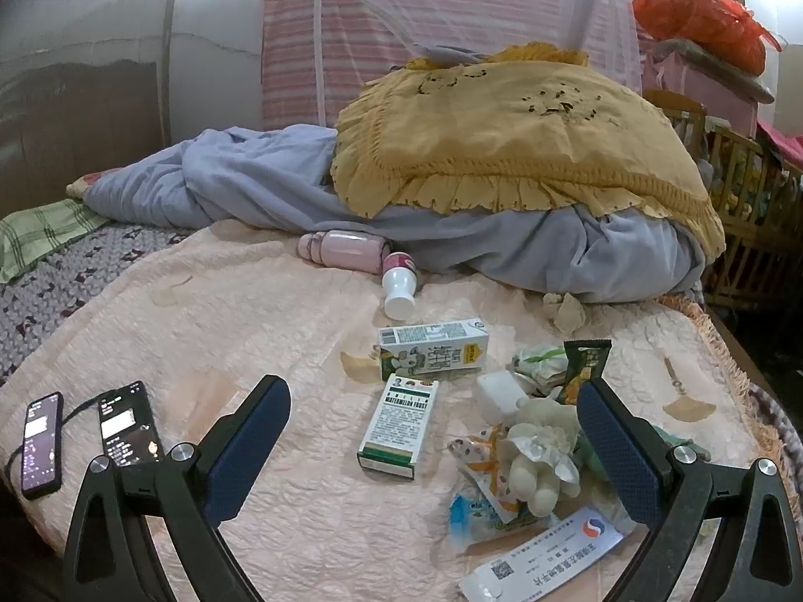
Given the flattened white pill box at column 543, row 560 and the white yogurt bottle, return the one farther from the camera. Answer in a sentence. The white yogurt bottle lies farther out.
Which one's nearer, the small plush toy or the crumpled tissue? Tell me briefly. Closer: the small plush toy
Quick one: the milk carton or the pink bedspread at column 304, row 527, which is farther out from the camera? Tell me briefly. the milk carton
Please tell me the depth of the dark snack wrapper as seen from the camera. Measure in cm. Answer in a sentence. That's 29.8 centimeters.
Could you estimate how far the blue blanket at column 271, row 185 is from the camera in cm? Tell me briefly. About 58.9 centimeters.
